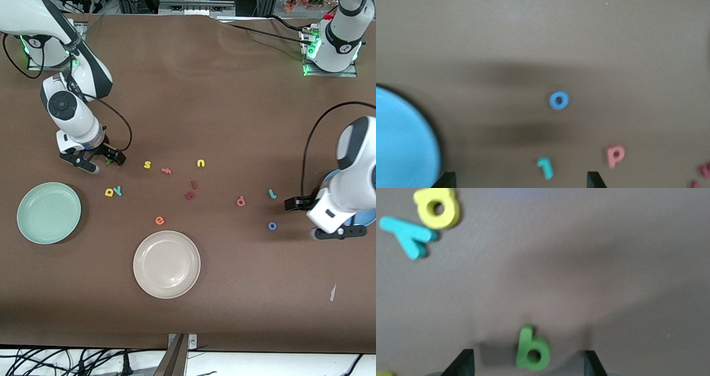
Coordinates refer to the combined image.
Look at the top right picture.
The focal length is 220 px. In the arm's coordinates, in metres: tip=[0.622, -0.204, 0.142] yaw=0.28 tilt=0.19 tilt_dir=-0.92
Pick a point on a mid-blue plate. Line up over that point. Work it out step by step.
Mid-blue plate: at (386, 147)
Going straight down, the gripper lands at: (520, 109)
Offset right in the image ≈ -0.184 m
Offset up in the image ≈ -0.043 m
Image right, in the arm's axes = (cos(yaw), sin(yaw)) = (cos(0.28), sin(0.28)) = (0.961, 0.276)
Image up, in the arm's axes = (-sin(yaw), cos(yaw)) = (-0.276, 0.961)
Move = offset right * image right + offset up * image up = -0.184 * (0.961, 0.276) + (-0.043) * (-0.276, 0.961) = (-0.165, -0.092) m
Goal = tip + move = (0.622, -0.204) + (-0.165, -0.092) = (0.457, -0.296) m
Length of the move = sqrt((-0.165)^2 + (-0.092)^2) = 0.189 m
Already lined up (within 0.02 m)? 0.189 >= 0.02, so no
